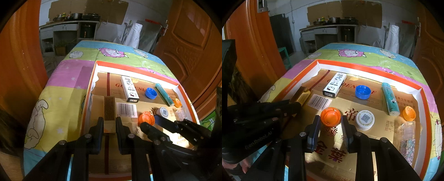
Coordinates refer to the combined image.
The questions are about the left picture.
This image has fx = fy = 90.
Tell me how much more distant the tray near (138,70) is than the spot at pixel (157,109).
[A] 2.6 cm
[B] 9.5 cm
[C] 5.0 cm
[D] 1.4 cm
[C]
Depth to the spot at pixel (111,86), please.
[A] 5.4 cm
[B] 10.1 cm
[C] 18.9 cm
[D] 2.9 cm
[C]
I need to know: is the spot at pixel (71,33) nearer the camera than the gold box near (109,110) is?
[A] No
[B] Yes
[A]
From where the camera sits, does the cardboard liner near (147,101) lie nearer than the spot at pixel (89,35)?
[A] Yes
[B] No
[A]
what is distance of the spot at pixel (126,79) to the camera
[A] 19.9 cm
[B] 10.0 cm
[A]
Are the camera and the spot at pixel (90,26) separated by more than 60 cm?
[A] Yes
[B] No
[A]
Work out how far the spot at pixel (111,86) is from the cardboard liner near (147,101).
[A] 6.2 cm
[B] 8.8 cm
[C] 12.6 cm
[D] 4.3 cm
[B]
